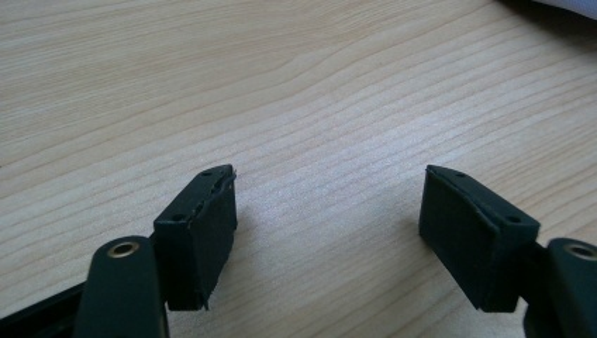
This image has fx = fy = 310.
Which sits in front relative to the camera, the surface at x=331, y=318 or the surface at x=265, y=49?
Answer: surface at x=331, y=318
i need the depth for the surface at x=30, y=37
(in inches)
Answer: 6.3
Range to the surface at x=116, y=17 in inches?
Answer: 6.6
Say which is nearer to the lens: the surface at x=341, y=190 or the surface at x=182, y=266.
Answer: surface at x=182, y=266
